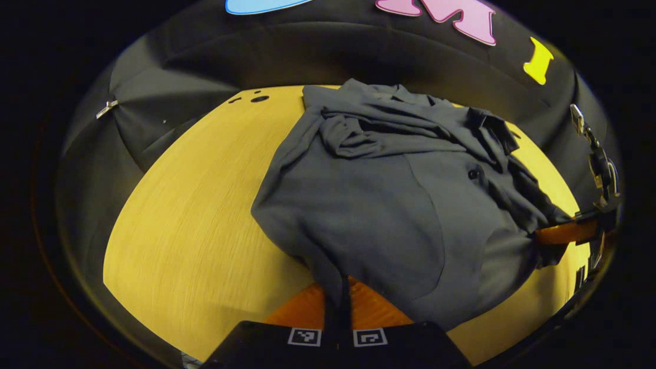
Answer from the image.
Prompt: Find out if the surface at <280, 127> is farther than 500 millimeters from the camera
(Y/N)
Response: N

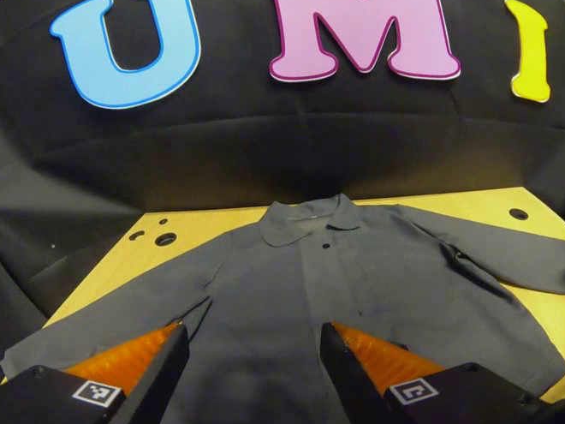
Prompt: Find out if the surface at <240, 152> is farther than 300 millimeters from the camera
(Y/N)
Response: Y

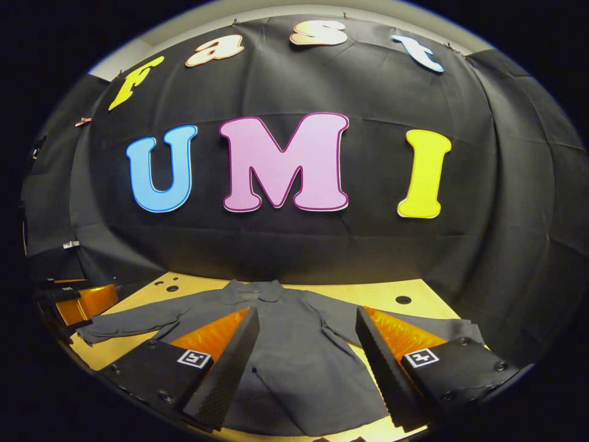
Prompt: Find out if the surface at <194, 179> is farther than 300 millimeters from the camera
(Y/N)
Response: Y

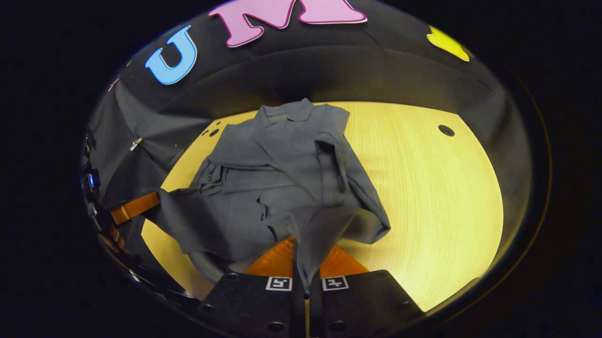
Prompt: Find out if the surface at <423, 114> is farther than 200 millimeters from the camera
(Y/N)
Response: Y

